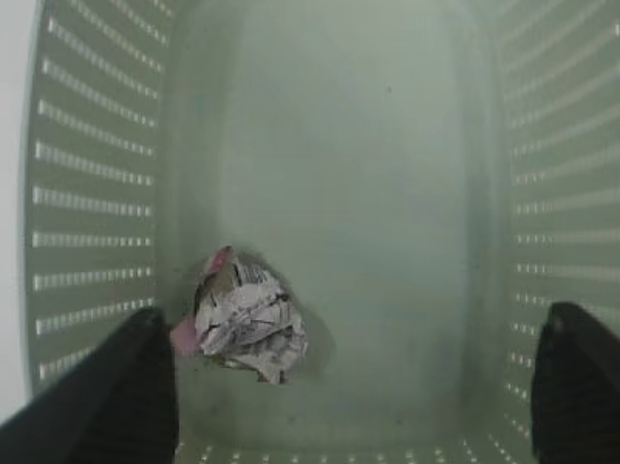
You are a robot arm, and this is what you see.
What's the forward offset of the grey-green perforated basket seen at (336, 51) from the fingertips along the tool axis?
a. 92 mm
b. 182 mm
b. 182 mm
